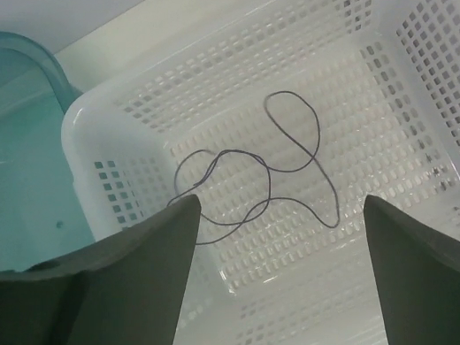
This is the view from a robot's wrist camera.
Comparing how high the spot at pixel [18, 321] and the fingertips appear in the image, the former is lower.
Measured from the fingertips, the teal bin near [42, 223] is 38.6 cm away.
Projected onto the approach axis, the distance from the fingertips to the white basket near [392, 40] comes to 25.9 cm.
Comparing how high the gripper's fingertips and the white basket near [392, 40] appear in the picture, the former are lower.
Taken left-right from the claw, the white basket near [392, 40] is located 12.1 cm right.
